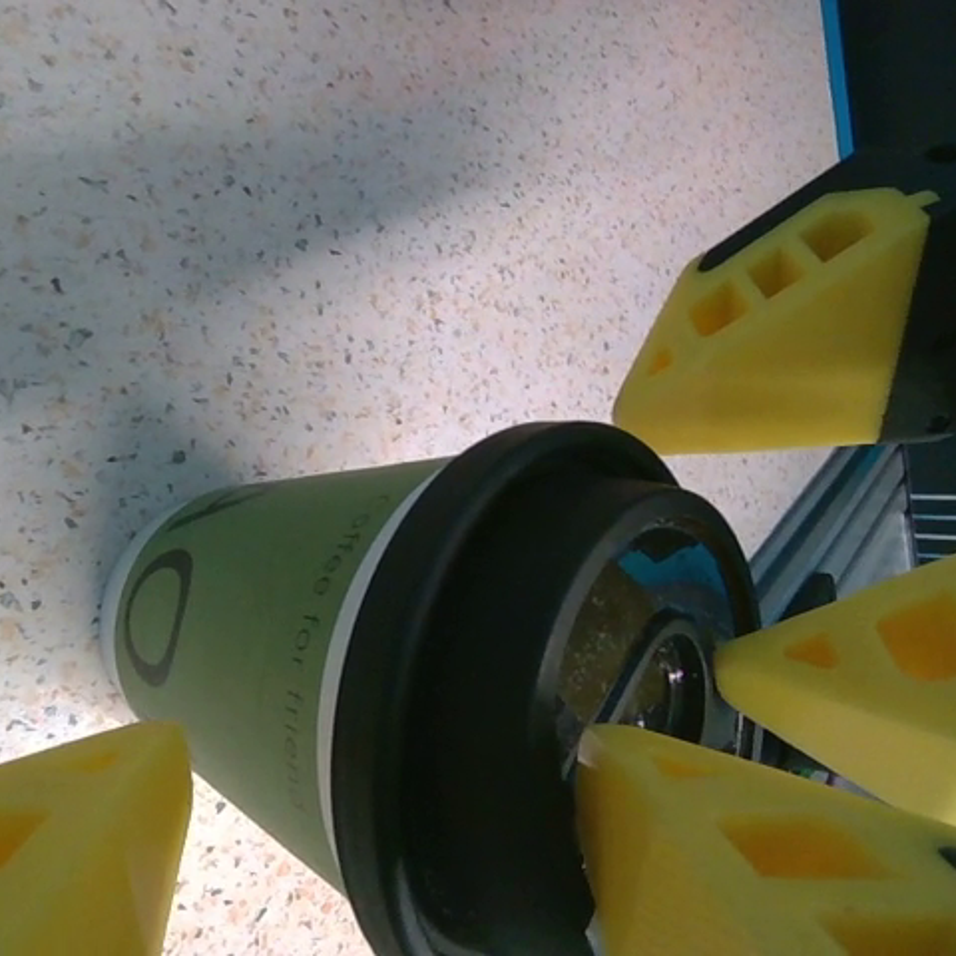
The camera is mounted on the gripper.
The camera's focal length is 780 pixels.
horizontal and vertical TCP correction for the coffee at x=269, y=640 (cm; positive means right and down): [-1.6, -0.1]
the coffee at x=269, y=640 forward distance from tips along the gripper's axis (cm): 2.1
